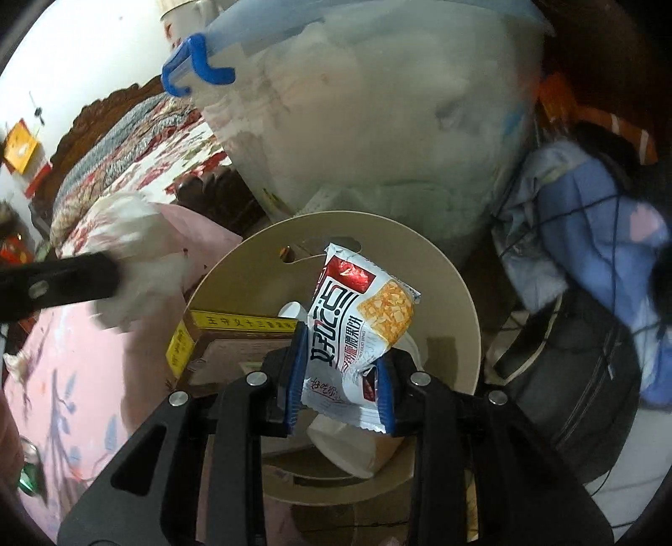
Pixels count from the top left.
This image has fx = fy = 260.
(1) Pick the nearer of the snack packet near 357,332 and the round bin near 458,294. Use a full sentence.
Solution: Depth-wise, of the snack packet near 357,332 and the round bin near 458,294, the nearer is the snack packet.
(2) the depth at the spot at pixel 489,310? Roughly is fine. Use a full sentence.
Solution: In this image, the depth of the spot at pixel 489,310 is roughly 35 centimetres.
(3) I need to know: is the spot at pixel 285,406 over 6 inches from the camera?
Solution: no
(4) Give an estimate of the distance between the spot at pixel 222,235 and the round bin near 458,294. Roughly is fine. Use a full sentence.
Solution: distance from the spot at pixel 222,235 to the round bin near 458,294 is roughly 45 centimetres
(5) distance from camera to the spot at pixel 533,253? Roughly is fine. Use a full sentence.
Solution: From the viewpoint of this photo, the spot at pixel 533,253 is 33 centimetres away.
